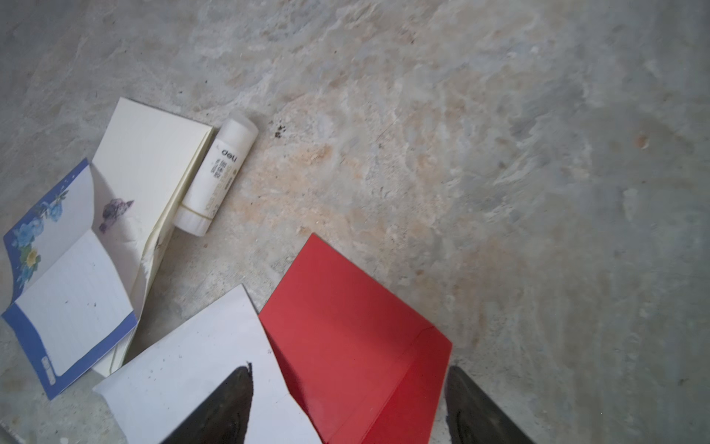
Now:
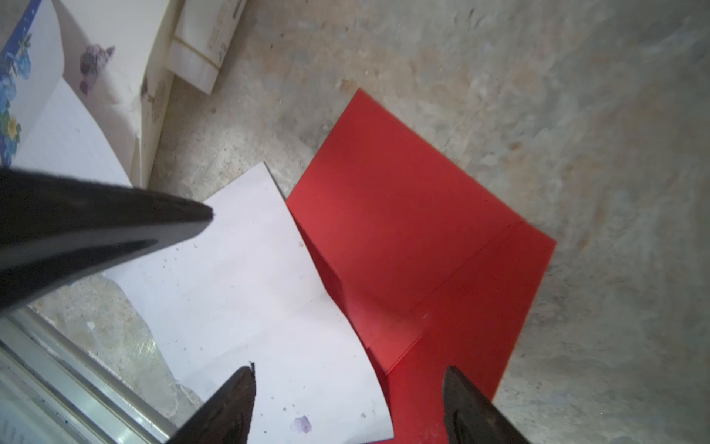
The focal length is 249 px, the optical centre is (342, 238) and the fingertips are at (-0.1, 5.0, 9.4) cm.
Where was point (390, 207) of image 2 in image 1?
[338, 318]
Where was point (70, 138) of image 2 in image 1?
[85, 269]
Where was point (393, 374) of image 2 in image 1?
out of view
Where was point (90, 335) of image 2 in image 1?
out of view
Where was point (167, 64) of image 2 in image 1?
[173, 221]
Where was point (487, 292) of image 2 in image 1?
[413, 385]
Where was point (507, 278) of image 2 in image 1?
[425, 373]
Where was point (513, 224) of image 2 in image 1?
[426, 328]
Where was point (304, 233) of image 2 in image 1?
[272, 341]
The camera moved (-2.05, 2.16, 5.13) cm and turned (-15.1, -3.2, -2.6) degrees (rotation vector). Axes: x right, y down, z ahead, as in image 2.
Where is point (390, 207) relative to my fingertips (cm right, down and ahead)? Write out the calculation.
Match in image 1: (338, 318)
Lens distortion: small, but non-square pixels can throw off triangulation
Depth ≈ 13.9 cm
Right of the camera = (x - centre x) · depth / focal length = (390 - 342) · 13.9 / 249 = 2.7 cm
Down from the camera = (y - centre y) · depth / focal length = (207 - 238) · 13.9 / 249 = -1.7 cm
Offset = (right, down, depth) - fingertips = (2.7, -1.7, 13.9) - (-0.1, 5.0, 9.4) = (2.8, -6.7, 4.5) cm
Between the fingers? no
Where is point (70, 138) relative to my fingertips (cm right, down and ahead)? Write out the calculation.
Match in image 1: (85, 269)
Lens distortion: small, but non-square pixels can throw off triangulation
Depth ≈ 17.8 cm
Right of the camera ≈ -19.4 cm
Down from the camera ≈ -6.8 cm
Offset = (right, down, depth) - fingertips = (-19.4, -6.8, 17.8) - (-0.1, 5.0, 9.4) = (-19.3, -11.8, 8.4) cm
Between the fingers? no
